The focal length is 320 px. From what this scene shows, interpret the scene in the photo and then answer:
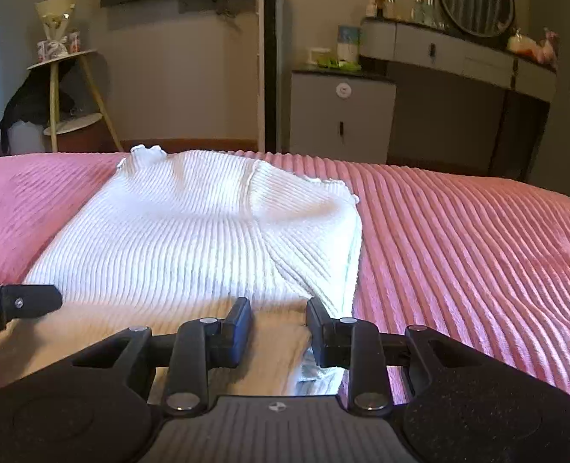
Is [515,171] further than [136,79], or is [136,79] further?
[136,79]

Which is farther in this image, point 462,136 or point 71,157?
point 462,136

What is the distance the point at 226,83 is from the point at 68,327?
1668 millimetres

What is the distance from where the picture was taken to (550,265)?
21.6 cm

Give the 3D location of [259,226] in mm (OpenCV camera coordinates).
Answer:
(-16, -3, 198)

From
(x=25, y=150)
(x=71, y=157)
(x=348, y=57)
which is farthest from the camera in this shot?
(x=25, y=150)

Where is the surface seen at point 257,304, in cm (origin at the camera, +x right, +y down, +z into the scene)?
(-1.2, 3.2, 13.7)

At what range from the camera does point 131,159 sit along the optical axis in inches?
11.48

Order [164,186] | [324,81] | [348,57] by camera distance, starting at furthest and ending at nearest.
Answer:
[348,57]
[324,81]
[164,186]

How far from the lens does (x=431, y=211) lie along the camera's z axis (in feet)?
0.939

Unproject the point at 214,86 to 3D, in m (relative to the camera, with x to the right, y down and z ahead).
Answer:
(-0.374, -0.779, 1.565)

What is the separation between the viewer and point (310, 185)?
0.829ft

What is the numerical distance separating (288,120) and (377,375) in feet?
4.790

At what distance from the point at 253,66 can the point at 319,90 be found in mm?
586

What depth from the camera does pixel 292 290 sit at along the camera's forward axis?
0.140 m

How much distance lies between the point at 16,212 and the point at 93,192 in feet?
0.345

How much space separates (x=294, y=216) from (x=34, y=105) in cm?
203.4

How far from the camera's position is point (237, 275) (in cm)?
14.4

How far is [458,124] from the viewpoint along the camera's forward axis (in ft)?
4.718

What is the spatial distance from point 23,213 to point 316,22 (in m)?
1.432

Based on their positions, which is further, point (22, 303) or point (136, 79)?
point (136, 79)

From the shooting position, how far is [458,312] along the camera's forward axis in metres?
0.188

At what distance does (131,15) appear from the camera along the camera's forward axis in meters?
1.348
